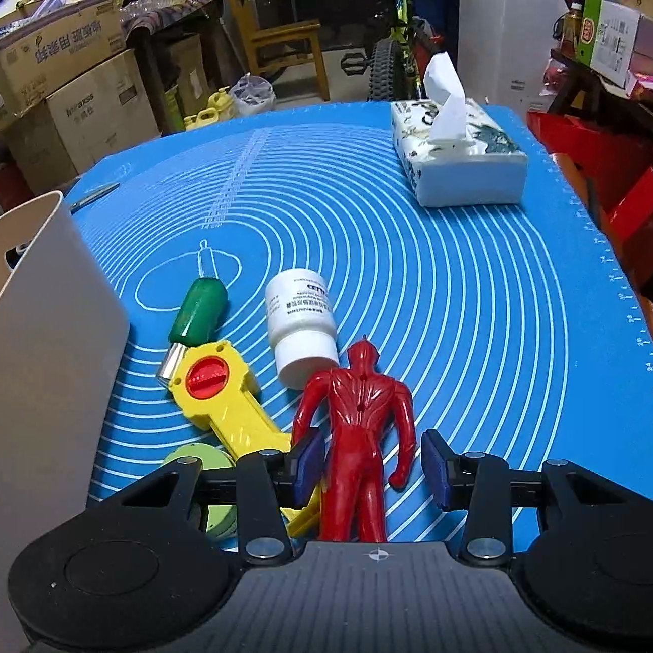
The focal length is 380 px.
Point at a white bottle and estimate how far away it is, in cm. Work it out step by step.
Location: (301, 327)
Endpoints: (268, 334), (335, 322)
Apparent size = √((335 − 268)² + (334 − 322)²) = 68 px
Actual size ≈ 3.7 cm
Depth = focal length × actual size / apparent size = 380 × 3.7 / 68 = 20.7 cm
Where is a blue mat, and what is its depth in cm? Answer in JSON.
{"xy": [481, 312], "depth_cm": 23.4}
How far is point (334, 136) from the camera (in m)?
0.386
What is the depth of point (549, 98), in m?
0.941
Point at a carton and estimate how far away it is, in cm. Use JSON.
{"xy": [100, 116], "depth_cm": 65.5}
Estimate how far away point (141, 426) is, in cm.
19.9
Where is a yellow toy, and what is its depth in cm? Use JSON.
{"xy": [225, 397], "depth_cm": 18.1}
